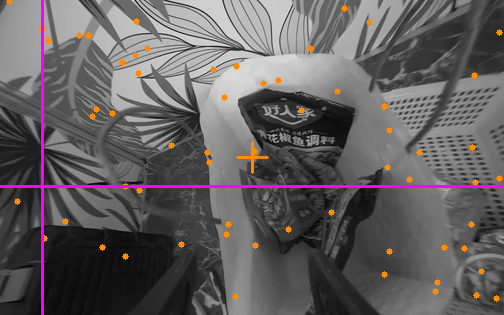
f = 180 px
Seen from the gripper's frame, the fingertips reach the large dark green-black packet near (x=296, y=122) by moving 7.4cm right, 0.4cm up and 22.2cm forward.
